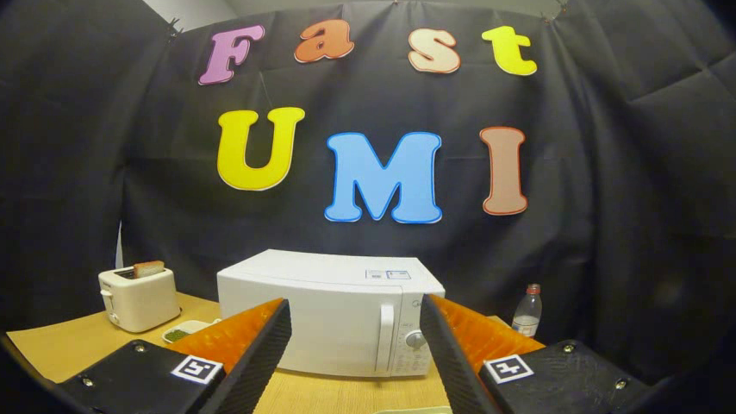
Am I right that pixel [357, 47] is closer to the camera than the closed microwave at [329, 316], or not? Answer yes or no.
No.
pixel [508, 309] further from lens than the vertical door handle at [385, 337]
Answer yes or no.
Yes.
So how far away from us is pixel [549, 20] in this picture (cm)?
79.0 cm.
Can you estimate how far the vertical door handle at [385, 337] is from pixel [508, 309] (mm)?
My estimate is 533 mm.
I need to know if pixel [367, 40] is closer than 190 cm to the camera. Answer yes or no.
Yes.
